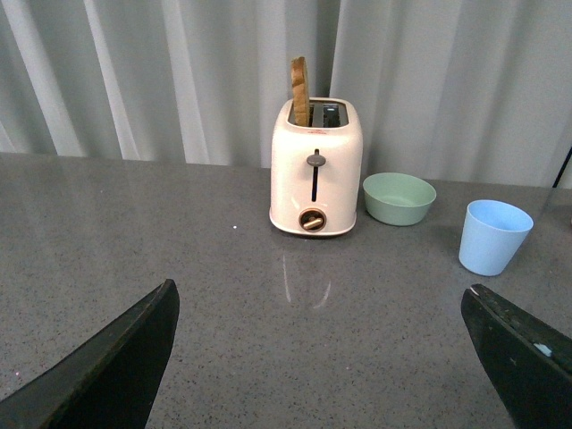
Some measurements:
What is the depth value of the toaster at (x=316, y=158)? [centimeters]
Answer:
45.5 centimeters
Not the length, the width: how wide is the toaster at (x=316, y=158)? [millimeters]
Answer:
123 millimeters
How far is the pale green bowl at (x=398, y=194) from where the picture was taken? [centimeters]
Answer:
65.9 centimeters
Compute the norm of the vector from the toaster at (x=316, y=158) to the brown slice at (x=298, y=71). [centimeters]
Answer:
13.7 centimeters
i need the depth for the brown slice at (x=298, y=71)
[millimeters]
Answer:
497 millimeters
